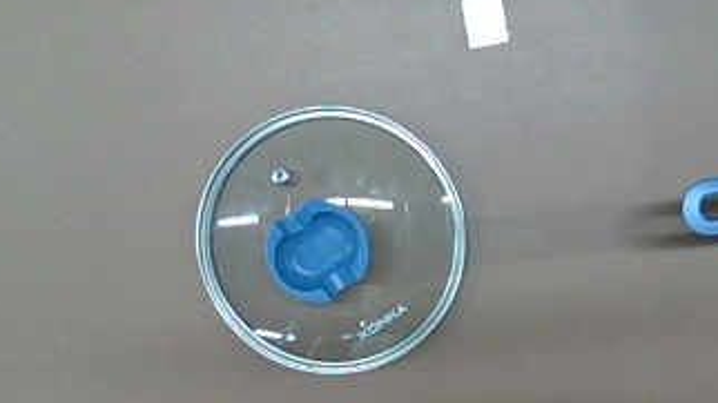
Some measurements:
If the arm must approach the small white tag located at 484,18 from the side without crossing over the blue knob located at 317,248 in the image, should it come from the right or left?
Right.
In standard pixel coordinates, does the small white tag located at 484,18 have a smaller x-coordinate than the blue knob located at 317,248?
No.
